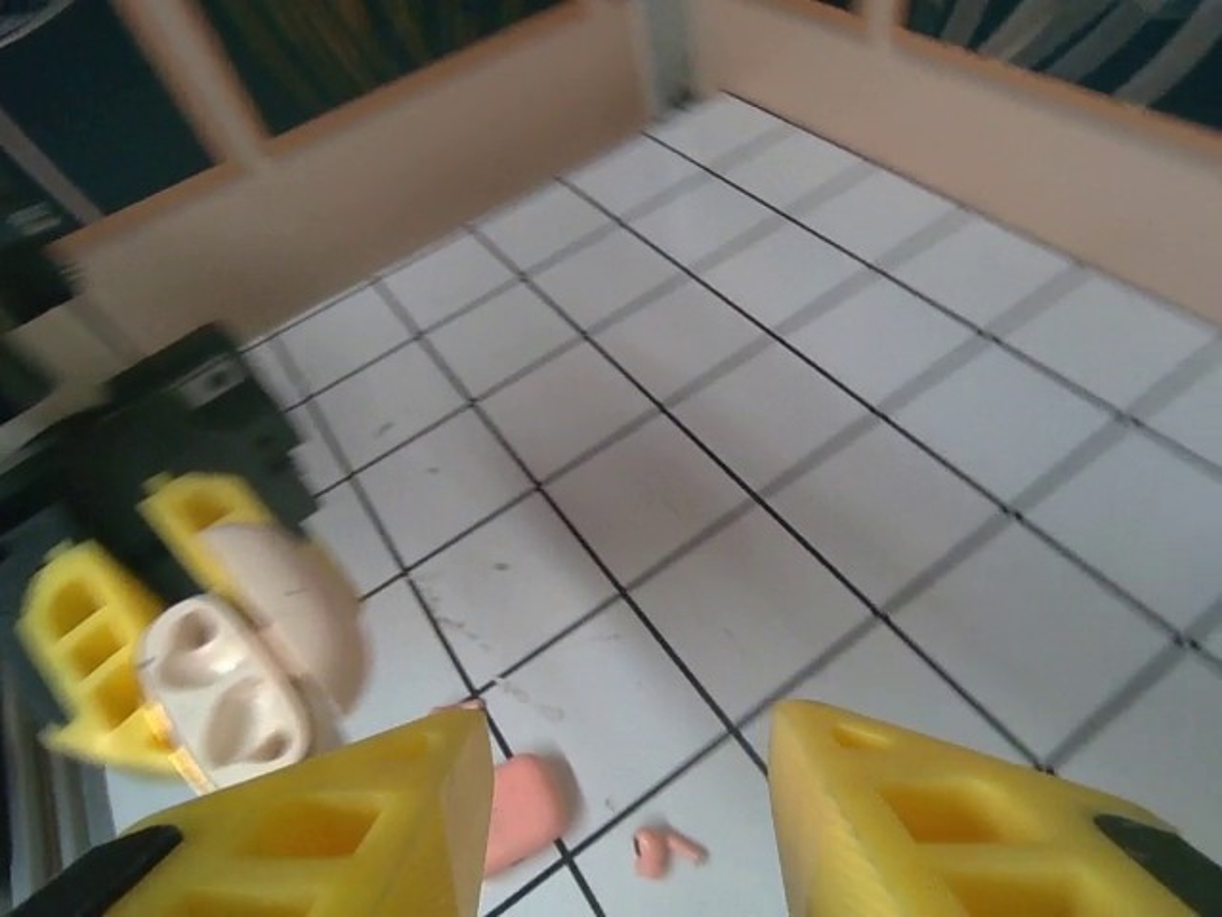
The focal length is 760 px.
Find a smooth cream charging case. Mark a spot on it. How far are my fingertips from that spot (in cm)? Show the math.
Where the fingertips would meet: pixel (627, 744), depth ~ 9.3 cm
Smooth cream charging case: pixel (235, 715), depth ~ 14.8 cm
Ahead = object depth - fingertip depth = 14.8 - 9.3 = 5.5 cm
Right of the fingertips ~ -7.6 cm
Down from the fingertips ~ 1.5 cm
Distance = sqrt(ahead**2 + right**2 + down**2) = sqrt(5.5**2 + (-7.6)**2 + 1.5**2) = 9.5 cm
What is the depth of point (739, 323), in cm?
55.4
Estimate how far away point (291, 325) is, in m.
0.656
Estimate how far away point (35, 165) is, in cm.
55.9
